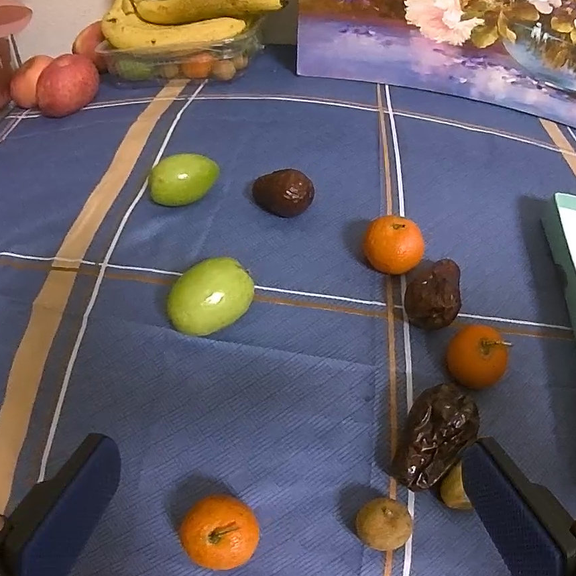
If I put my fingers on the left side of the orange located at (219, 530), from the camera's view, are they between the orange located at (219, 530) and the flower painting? No.
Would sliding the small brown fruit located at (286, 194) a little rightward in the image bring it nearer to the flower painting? Yes.
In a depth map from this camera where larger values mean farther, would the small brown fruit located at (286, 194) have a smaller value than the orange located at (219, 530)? No.
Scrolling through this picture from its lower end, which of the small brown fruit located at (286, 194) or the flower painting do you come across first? The small brown fruit.
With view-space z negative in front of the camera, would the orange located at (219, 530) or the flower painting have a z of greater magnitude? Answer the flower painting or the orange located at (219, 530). The flower painting.
